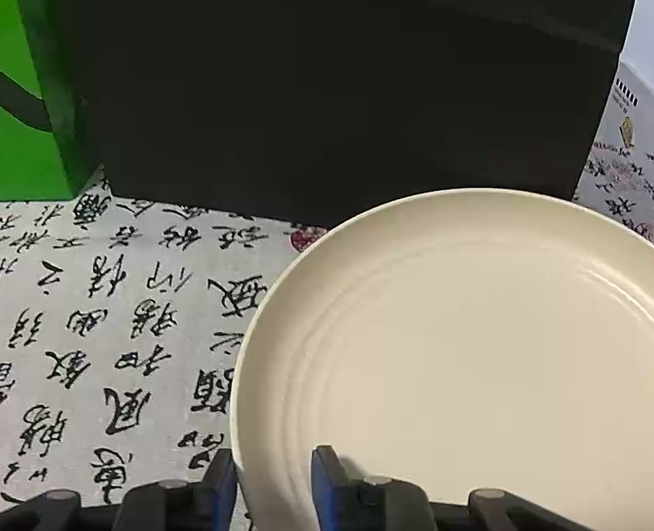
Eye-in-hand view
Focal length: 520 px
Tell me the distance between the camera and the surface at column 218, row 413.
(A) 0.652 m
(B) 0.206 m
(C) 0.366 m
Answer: B
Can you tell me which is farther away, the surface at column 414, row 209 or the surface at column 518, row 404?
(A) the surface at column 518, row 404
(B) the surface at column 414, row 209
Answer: B
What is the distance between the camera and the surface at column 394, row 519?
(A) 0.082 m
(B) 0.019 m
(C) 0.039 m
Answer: A
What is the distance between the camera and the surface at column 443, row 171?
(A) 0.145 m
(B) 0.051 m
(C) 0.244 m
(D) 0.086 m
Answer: C
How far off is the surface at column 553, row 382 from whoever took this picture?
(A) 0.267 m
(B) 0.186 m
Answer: B
